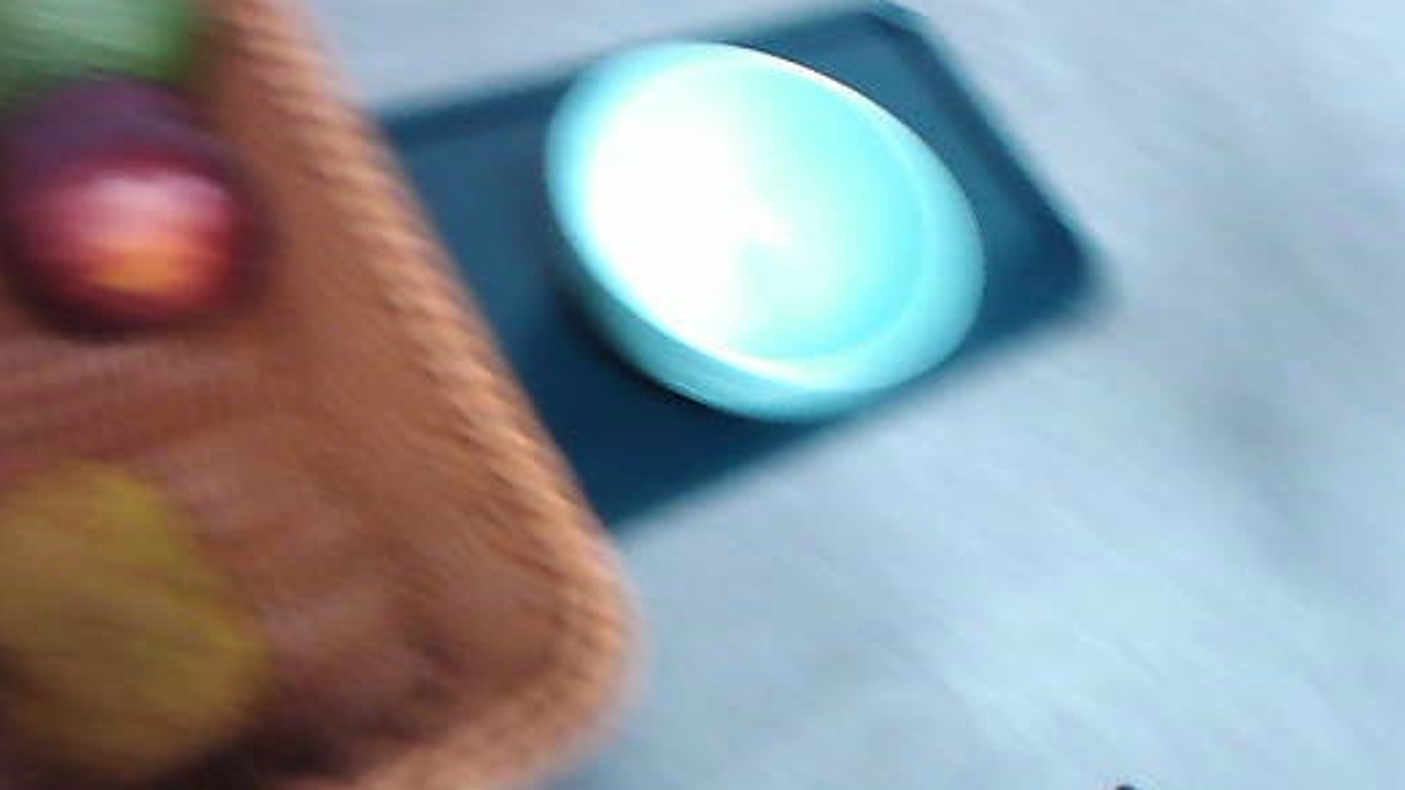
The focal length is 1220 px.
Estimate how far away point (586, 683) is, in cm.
27.6
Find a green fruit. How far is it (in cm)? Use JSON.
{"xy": [44, 1], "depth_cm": 30.4}
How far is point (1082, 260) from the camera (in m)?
0.474
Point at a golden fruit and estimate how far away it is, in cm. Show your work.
Pixel: (111, 618)
Edges: (25, 480), (189, 762)
Apparent size = √((189 − 25)² + (762 − 480)²) = 326 px
Physical size ≈ 6.9 cm
Distance = focal length × physical size / apparent size = 1220 × 6.9 / 326 = 25.8 cm
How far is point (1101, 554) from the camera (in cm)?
42.2
